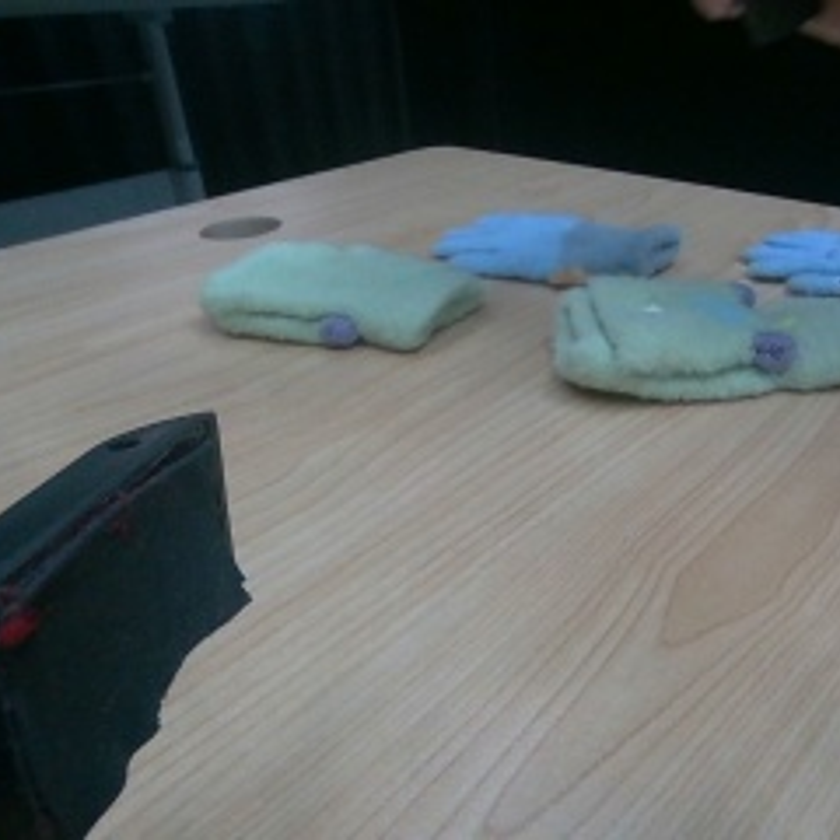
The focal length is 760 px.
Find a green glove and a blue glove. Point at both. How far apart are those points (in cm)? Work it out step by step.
Green glove: at (663, 341), depth ≈ 26.0 cm
Blue glove: at (554, 250), depth ≈ 38.5 cm
Gap across the image ≈ 6.7 cm
Depth gap = 38.5 − 26.0 = 12.5 cm
Straight-line distance = √(gap across the image² + depth gap²) = √(6.7² + 12.5²) = 14.2 cm
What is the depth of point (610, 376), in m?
0.263
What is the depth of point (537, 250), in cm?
38.9
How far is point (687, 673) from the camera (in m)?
0.167
